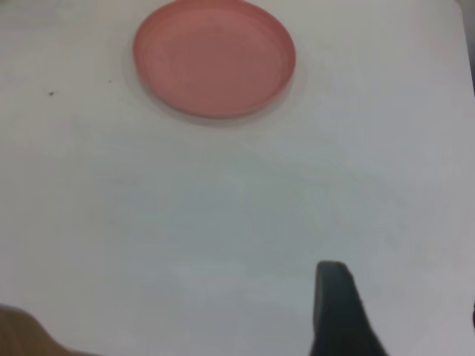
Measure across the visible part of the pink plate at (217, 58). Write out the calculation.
Actual size ≈ 20.0 cm
Opposite edges: (134, 58), (295, 58)
Size in pixels = 295 - 134 = 161 px
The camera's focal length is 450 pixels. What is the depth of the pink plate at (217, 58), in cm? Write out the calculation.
Depth = focal length × actual size / size in pixels = 450 × 20.0 / 161 = 55.9 cm
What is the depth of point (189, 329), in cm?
41.1
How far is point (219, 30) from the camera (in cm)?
60.2
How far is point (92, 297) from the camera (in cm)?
41.9
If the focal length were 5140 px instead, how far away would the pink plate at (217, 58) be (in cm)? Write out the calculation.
Depth = focal length × actual size / size in pixels = 5140 × 20.0 / 161 = 638.5 cm
